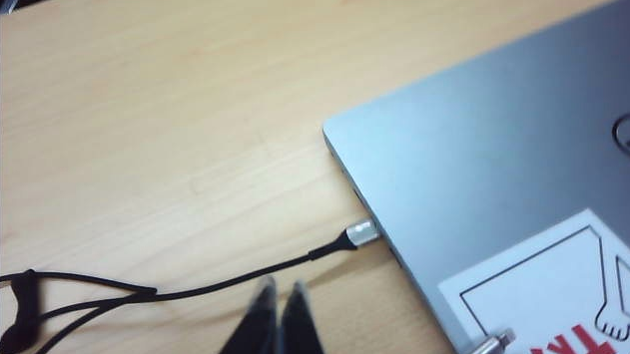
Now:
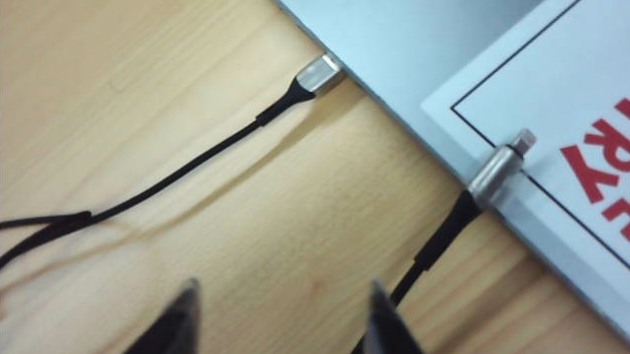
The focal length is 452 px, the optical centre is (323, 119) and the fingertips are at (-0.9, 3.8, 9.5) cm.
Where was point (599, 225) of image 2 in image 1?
out of view
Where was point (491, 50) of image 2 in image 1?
[494, 259]
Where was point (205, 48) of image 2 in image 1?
[274, 179]
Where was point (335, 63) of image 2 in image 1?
[378, 228]
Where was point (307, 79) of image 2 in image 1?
[354, 235]
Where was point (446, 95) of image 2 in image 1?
[458, 283]
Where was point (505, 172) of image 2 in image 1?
out of view
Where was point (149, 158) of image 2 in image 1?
[208, 256]
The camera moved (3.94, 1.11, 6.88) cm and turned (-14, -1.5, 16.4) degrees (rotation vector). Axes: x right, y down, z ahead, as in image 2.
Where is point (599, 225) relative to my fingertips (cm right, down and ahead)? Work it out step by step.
Same point in image 1: out of view, so can't triangulate
Depth by eye ~ 12.6 cm
Right of the camera = (x - centre x) * depth / focal length = (599 - 323) * 12.6 / 452 = 7.7 cm
Down from the camera = (y - centre y) * depth / focal length = (225 - 119) * 12.6 / 452 = 3.0 cm
From the fingertips = (right, down, depth) - fingertips = (7.7, 3.0, 12.6) - (-0.9, 3.8, 9.5) = (8.6, -0.8, 3.1) cm
Is that point where the fingertips would close? no
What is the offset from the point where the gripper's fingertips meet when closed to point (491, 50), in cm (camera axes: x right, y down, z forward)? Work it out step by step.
Same point in image 1: (494, 259)
Lens distortion: small
Corrected for the turn = (494, 259) rotated by (14, 1.5, -16.4) degrees = (519, 93)
Shift in y = 93 - 50 = 43 px
Pixels from centre = 93 - 119 = -26 px
Depth = (focal length * move down - pixels from centre * move ahead) / shift = (452 * 1.11 - (-26) * 6.88) / 43 = (501.72 - (-178.88)) / 43 = 680.6 / 43 = 15.8 cm
Right of the camera = (x - centre x) * depth / focal length = (491 - 323) * 15.8 / 452 = 5.9 cm
Down from the camera = (y - centre y) * depth / focal length = (50 - 119) * 15.8 / 452 = -2.4 cm
From the fingertips = (right, down, depth) - fingertips = (5.9, -2.4, 15.8) - (-0.9, 3.8, 9.5) = (6.8, -6.2, 6.3) cm
Is that point where the fingertips would close? no
